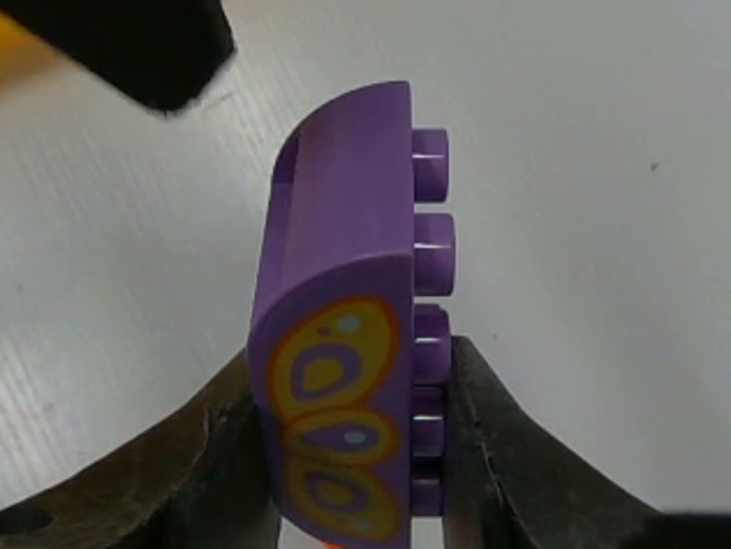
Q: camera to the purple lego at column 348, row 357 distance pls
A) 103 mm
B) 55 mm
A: A) 103 mm
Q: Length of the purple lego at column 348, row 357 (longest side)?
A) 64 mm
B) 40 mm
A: A) 64 mm
